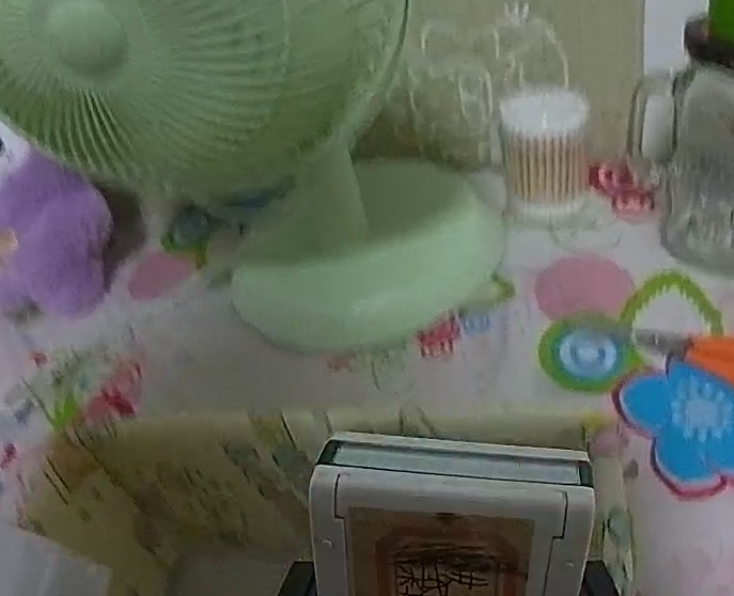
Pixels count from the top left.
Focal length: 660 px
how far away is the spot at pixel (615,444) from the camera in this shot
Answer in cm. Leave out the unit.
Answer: 17.5
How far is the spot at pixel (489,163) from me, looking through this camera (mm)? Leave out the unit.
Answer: 478
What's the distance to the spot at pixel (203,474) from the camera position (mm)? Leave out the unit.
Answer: 226
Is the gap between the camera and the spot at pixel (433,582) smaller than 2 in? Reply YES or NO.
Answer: NO
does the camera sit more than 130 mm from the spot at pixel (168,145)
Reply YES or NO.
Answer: YES
